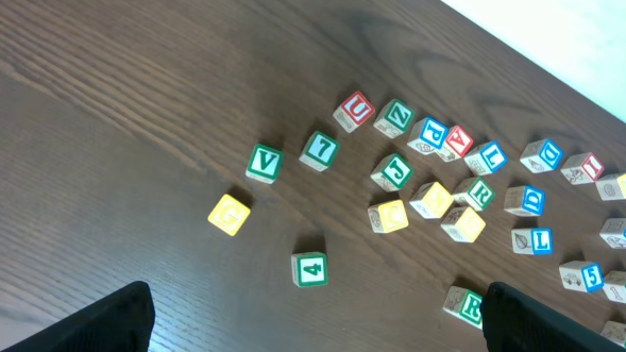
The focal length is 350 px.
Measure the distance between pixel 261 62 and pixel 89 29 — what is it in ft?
0.584

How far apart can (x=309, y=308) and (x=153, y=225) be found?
182mm

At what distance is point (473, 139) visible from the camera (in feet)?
1.462

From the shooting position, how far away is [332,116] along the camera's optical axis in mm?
404

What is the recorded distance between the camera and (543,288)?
43.8cm

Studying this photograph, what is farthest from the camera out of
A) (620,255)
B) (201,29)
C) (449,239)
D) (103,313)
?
(620,255)

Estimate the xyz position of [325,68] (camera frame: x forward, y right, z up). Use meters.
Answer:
(0.411, 0.015, 0.127)

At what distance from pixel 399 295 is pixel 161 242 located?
26.4 cm

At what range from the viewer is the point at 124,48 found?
14.22 inches

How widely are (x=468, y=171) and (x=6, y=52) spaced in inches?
20.35

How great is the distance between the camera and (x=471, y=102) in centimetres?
45.3

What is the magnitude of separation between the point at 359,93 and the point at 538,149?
250 millimetres

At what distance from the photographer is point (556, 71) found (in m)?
0.491

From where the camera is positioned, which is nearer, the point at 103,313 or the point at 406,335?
the point at 103,313

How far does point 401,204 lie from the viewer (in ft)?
1.230

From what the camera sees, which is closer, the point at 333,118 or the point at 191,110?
the point at 191,110

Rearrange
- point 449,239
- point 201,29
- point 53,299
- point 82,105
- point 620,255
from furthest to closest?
point 620,255
point 449,239
point 201,29
point 82,105
point 53,299

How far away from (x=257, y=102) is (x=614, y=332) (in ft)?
1.756

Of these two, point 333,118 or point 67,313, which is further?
point 333,118

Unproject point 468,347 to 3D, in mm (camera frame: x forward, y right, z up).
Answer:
(402, 184, -203)

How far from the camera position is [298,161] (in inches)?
15.22

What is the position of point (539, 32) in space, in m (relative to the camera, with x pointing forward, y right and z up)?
(0.447, 0.296, 0.187)

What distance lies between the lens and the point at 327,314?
37.0cm
